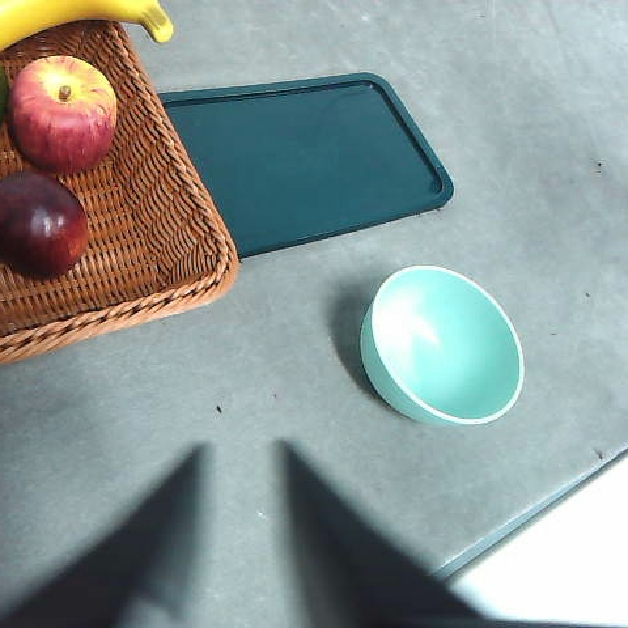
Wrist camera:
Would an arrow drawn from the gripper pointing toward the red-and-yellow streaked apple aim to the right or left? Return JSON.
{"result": "left"}
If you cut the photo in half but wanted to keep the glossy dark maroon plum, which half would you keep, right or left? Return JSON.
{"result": "left"}
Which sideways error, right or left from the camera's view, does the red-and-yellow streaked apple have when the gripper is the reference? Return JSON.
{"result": "left"}
